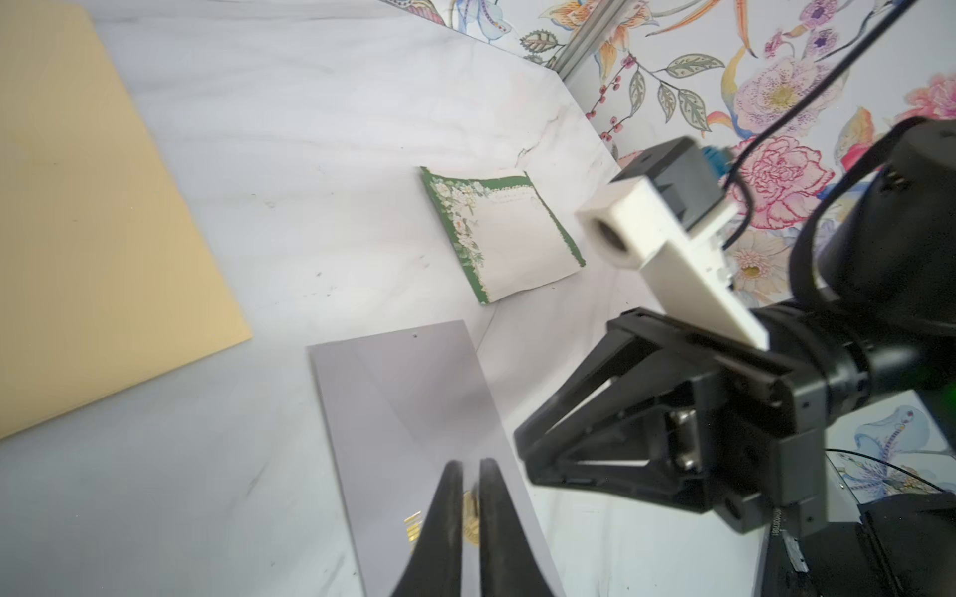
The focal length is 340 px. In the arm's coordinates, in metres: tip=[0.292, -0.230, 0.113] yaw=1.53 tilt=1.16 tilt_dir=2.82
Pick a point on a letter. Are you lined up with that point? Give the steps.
Letter: at (509, 238)
Where the gripper would land if lowered straight down: (361, 506)
Offset right in the image ≈ 0.105 m
Offset up in the image ≈ 0.217 m
Image right, in the arm's axes = (cos(yaw), sin(yaw)) = (cos(1.53), sin(1.53)) = (0.041, 0.999)
Image up, in the arm's axes = (-sin(yaw), cos(yaw)) = (-0.999, 0.041)
Move = offset right × image right + offset up × image up = 0.105 × (0.041, 0.999) + 0.217 × (-0.999, 0.041) = (-0.212, 0.114) m
Target = tip + move = (0.292, -0.230) + (-0.212, 0.114) = (0.080, -0.116) m
Length of the move = √((-0.212)² + 0.114²) = 0.241 m
Lined up (within 0.02 m)? 0.241 ≥ 0.02, so no
